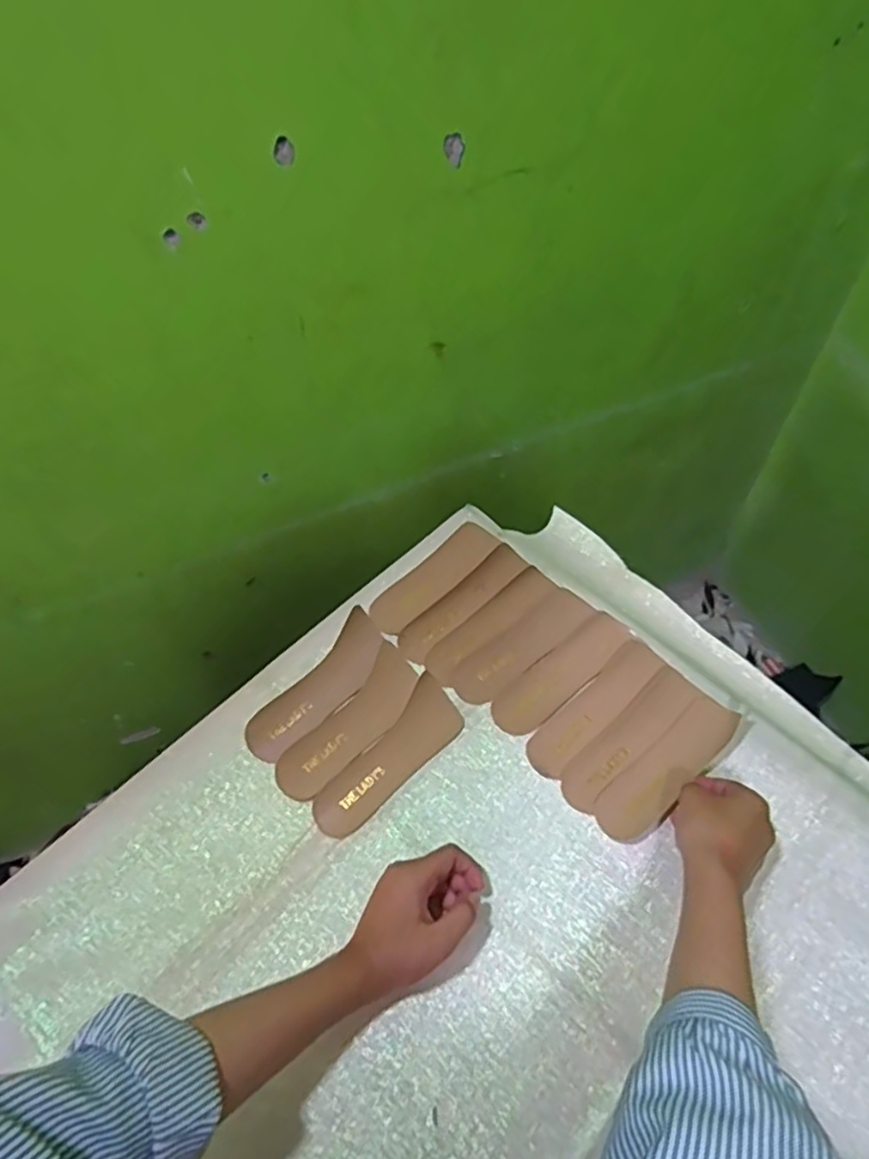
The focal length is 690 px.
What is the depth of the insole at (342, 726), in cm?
60.2
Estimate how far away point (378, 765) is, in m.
0.591
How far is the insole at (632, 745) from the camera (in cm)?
58.7
